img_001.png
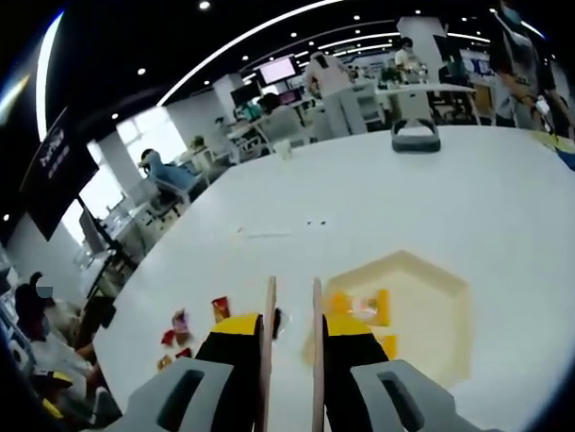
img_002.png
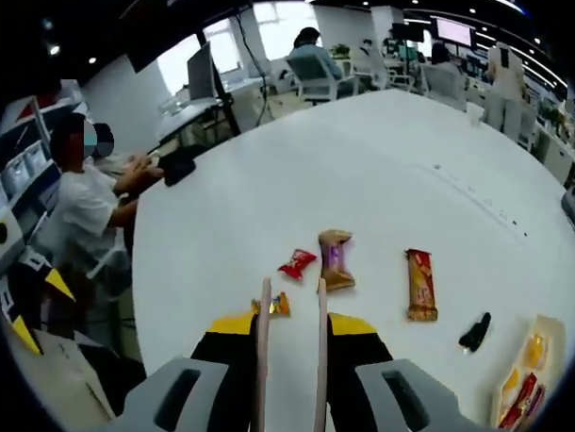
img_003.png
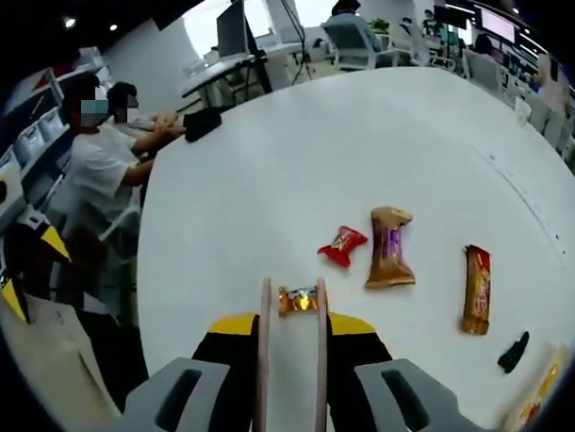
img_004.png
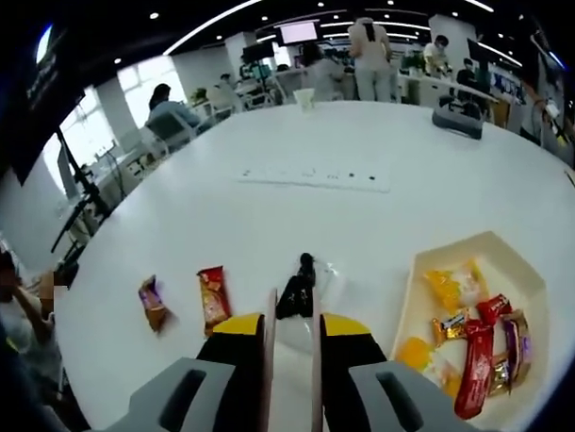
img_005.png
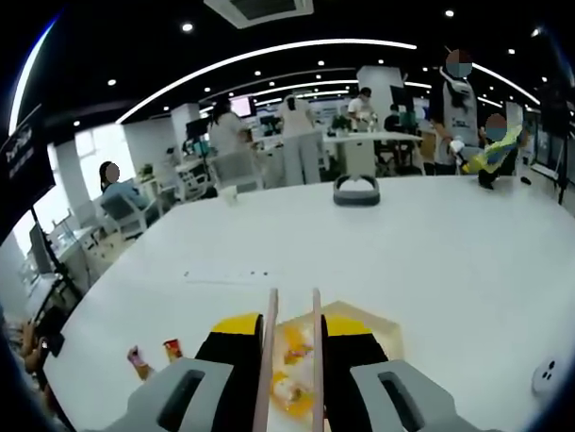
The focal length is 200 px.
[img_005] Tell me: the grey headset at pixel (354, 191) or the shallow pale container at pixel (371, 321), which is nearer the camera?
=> the shallow pale container
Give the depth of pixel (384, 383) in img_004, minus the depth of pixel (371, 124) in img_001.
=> -211 centimeters
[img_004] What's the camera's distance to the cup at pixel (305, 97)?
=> 63 centimeters
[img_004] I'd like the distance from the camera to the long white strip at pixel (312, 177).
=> 33 centimeters
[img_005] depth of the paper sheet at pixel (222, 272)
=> 47 centimeters
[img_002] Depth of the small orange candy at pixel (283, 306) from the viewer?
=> 19 centimeters
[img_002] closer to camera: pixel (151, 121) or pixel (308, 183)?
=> pixel (308, 183)
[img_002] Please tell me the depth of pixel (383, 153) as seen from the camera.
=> 36 centimeters
